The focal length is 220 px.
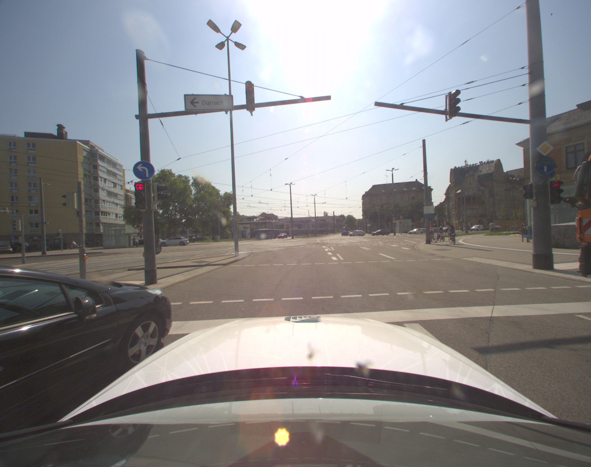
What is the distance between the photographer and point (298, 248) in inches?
812

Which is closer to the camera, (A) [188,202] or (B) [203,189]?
(A) [188,202]

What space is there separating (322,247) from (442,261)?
1100 cm

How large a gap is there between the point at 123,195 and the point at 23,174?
846 inches

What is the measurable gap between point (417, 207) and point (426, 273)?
7601 cm

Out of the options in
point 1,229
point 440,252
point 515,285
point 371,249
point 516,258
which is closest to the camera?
point 515,285

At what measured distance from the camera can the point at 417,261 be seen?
11.1 meters

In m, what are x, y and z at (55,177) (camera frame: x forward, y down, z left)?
(46.24, -11.28, 51.11)

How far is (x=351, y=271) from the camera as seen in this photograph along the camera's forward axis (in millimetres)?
8709

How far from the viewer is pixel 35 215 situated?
45527 mm

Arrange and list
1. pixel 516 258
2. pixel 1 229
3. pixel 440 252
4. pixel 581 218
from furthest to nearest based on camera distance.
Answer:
pixel 1 229 > pixel 440 252 > pixel 516 258 > pixel 581 218

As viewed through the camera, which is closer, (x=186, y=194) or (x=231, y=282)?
(x=231, y=282)

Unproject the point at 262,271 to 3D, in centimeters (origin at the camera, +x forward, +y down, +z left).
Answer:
(909, 158, 151)

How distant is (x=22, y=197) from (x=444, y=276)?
72.0 m

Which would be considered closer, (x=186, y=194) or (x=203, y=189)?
(x=186, y=194)

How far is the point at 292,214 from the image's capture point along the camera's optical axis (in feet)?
183

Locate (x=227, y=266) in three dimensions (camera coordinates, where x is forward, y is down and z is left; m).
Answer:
(10.63, 1.63, 3.45)

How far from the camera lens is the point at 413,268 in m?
8.89

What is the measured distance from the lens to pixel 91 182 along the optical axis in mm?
51780

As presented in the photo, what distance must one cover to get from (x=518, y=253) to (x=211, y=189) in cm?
7442

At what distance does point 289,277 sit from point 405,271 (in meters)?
4.41

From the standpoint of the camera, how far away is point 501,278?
6.90 metres

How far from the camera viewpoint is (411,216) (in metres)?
75.9
